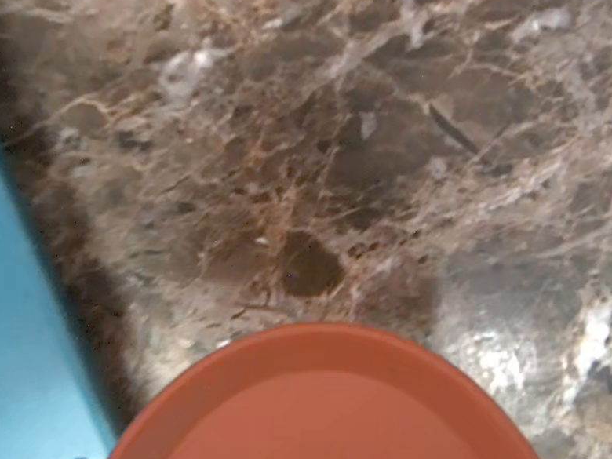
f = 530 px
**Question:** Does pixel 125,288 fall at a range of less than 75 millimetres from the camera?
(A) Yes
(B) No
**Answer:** (B)

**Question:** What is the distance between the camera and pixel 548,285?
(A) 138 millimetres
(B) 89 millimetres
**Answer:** (A)

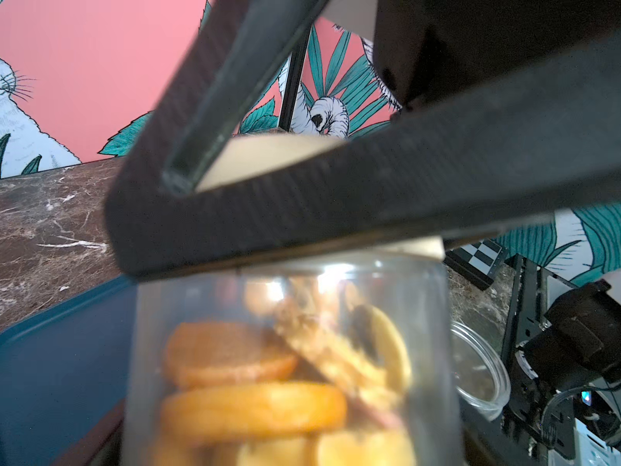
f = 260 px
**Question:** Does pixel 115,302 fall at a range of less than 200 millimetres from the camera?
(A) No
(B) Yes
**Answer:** (A)

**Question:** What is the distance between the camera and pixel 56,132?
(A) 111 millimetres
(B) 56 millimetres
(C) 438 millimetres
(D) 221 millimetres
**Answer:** (C)

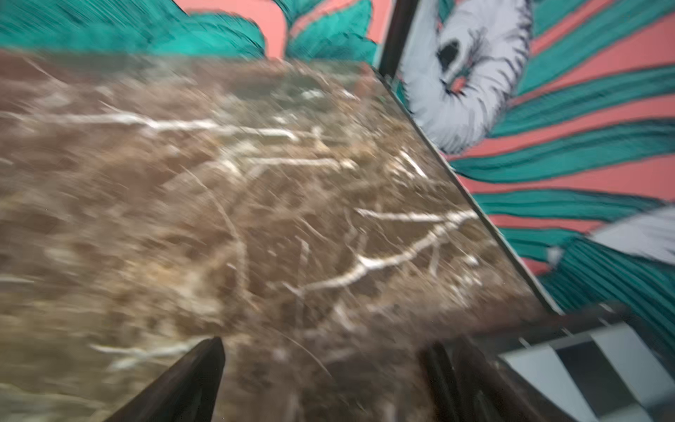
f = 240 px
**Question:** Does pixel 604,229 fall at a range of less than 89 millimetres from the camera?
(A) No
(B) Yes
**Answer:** (A)

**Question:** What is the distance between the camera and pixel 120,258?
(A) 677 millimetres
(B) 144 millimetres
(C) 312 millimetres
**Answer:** (B)

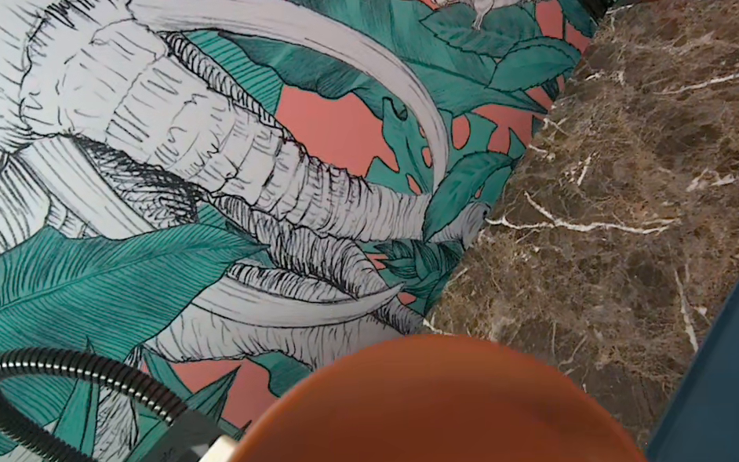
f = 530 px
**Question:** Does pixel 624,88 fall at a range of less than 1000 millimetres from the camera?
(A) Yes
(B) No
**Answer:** (A)

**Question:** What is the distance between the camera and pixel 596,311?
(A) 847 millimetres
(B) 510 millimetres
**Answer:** (B)

